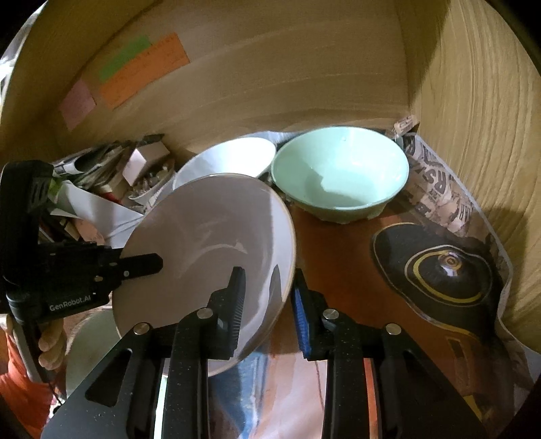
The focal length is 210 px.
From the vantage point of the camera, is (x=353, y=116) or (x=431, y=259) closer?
(x=431, y=259)

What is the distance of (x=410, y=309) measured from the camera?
11.8 cm

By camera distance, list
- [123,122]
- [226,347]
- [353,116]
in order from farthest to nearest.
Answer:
1. [123,122]
2. [353,116]
3. [226,347]

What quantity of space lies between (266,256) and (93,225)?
0.344 meters

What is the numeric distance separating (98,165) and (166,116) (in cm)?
15.2

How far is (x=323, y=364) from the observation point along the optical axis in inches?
4.59

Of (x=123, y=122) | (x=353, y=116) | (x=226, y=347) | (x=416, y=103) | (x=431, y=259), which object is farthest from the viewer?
(x=123, y=122)

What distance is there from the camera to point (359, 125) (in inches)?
10.81

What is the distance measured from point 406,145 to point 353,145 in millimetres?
109

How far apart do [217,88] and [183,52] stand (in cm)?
8.5

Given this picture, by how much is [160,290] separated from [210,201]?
9.0 cm

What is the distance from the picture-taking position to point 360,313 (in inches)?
5.27

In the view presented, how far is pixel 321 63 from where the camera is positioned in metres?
0.216

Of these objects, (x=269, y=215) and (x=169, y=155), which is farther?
(x=169, y=155)

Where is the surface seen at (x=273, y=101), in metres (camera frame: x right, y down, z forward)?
(0.015, -0.182, 0.273)

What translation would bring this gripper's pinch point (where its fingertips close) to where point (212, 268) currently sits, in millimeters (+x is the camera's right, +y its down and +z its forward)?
(-45, 1, 45)

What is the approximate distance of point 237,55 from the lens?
8.69 inches

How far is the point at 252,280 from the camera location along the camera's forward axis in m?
0.150

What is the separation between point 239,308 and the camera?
0.287 ft

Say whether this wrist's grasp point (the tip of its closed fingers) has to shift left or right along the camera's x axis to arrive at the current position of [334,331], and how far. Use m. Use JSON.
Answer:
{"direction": "right", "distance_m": 0.026}

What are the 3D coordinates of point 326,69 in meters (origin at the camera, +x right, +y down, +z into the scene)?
(0.087, -0.214, 0.221)

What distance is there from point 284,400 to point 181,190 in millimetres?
193

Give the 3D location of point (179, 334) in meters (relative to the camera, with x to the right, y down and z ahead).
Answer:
(-0.030, 0.039, 0.064)

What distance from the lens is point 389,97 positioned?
229 millimetres

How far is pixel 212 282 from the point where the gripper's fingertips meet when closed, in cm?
5.8

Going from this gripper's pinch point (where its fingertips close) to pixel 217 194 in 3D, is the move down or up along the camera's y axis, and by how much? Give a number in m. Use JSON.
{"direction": "up", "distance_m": 0.062}

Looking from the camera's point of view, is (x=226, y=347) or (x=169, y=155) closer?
(x=226, y=347)
